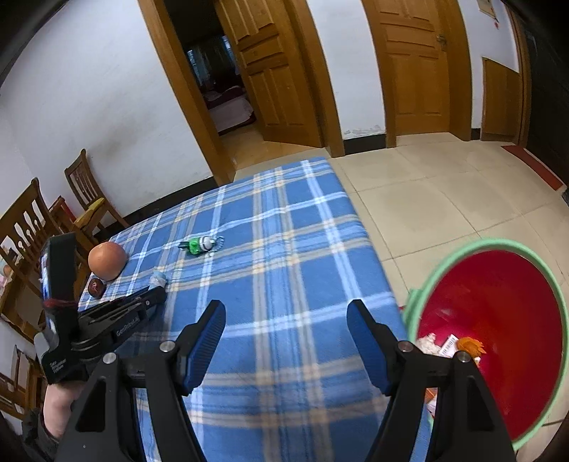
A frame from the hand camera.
* **distance from camera to pixel (328, 224) (m):** 0.24
* **pixel (277, 150) z-depth (m):** 1.88
* **camera depth of pixel (229, 309) (m):** 0.21
